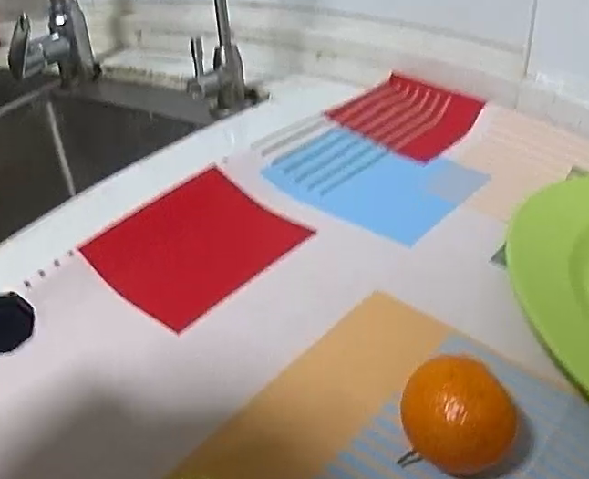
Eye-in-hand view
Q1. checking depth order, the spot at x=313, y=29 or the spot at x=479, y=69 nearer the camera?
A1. The spot at x=479, y=69 is closer.

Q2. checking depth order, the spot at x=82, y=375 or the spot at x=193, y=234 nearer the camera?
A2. The spot at x=82, y=375 is closer.

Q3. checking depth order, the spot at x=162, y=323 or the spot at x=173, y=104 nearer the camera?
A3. The spot at x=162, y=323 is closer.

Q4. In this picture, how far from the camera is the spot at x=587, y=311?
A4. Maybe 22.7 cm.

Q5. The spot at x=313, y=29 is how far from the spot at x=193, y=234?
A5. Roughly 29.0 cm in a straight line.

